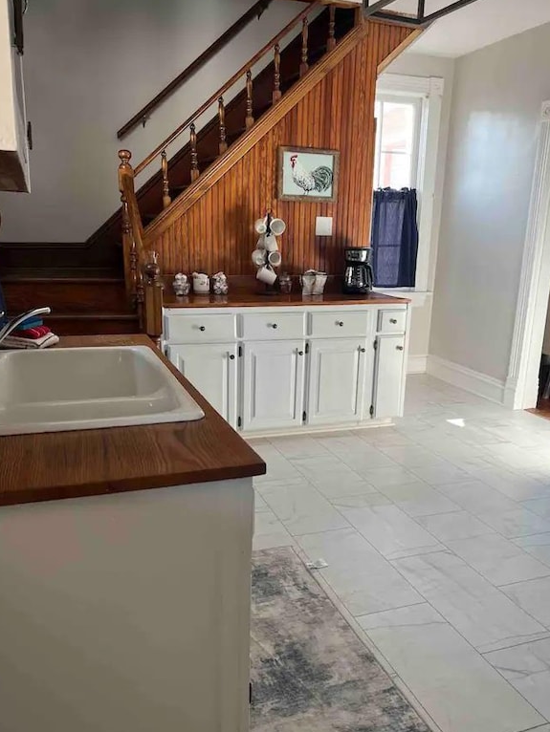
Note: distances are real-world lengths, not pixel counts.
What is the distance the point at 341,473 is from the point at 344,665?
1665 mm

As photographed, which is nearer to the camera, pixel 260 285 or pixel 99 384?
pixel 99 384

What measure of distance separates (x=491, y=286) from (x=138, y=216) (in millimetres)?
2933

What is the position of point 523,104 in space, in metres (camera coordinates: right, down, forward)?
(1.85, -1.94, 4.71)

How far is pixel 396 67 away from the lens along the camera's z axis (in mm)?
5303

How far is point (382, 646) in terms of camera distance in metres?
2.12

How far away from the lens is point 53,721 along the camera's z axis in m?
1.22

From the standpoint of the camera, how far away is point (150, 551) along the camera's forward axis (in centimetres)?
122

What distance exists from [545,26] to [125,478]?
15.5 feet

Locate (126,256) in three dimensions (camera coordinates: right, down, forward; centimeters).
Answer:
(-91, -67, 390)

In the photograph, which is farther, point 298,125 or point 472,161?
point 472,161

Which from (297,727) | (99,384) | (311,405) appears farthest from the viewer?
(311,405)

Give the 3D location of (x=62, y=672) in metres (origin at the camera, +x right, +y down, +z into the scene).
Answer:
(-0.41, 0.59, 1.20)

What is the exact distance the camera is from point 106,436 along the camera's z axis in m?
1.34

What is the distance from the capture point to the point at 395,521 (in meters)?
3.05

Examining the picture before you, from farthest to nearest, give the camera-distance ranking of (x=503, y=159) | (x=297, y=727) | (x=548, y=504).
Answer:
(x=503, y=159)
(x=548, y=504)
(x=297, y=727)

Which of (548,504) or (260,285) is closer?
(548,504)

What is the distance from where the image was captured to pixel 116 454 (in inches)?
49.2

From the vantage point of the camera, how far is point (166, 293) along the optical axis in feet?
13.6

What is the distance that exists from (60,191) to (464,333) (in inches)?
137

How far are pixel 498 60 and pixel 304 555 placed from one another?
4234mm

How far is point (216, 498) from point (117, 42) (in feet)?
14.5

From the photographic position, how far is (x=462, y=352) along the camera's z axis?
18.2ft
